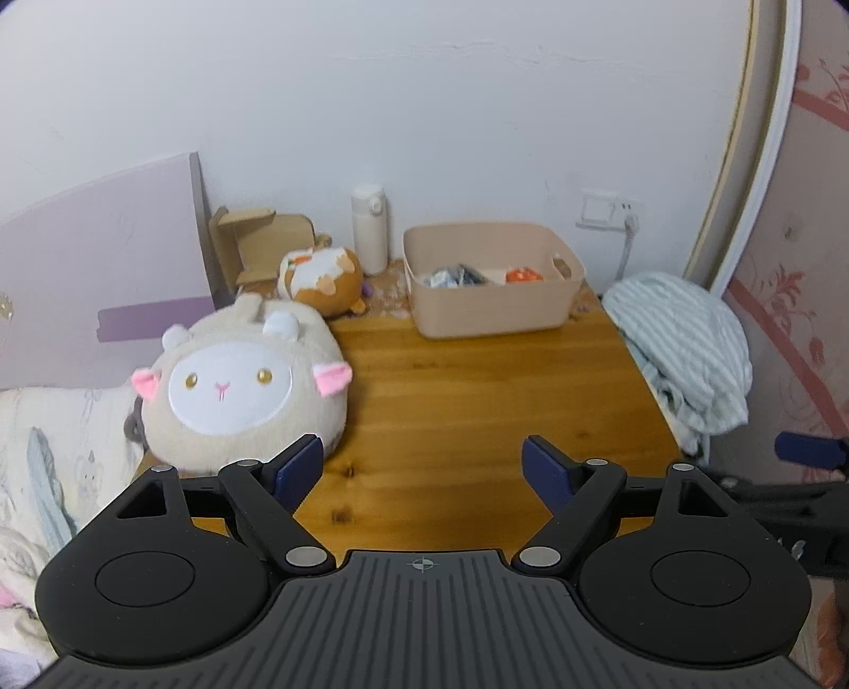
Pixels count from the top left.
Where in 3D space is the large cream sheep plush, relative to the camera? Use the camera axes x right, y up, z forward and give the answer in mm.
(-209, -34, 399)
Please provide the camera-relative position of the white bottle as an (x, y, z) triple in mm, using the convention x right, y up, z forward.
(-115, 232, 730)
